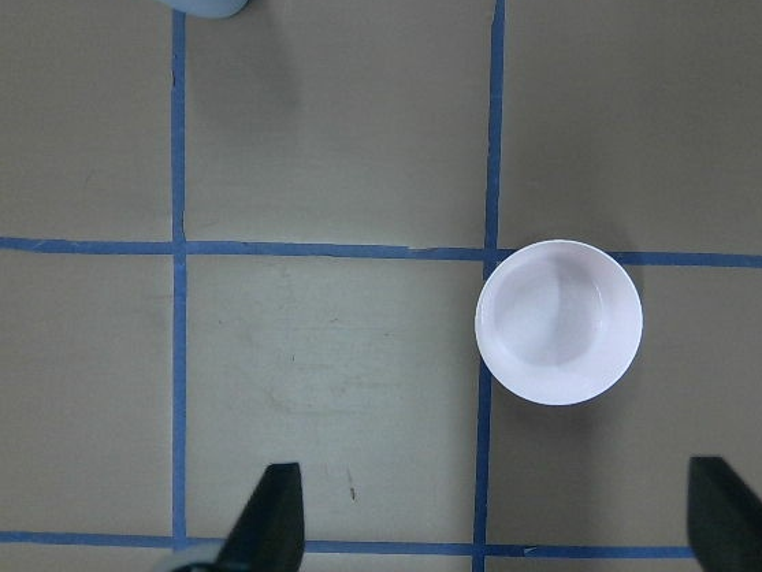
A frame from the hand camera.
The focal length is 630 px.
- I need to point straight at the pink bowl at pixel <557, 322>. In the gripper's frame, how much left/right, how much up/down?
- It's 3.0 inches to the right and 1.6 inches down in the gripper's frame.
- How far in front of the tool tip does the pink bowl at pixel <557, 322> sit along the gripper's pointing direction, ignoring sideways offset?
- It's 13.1 inches.
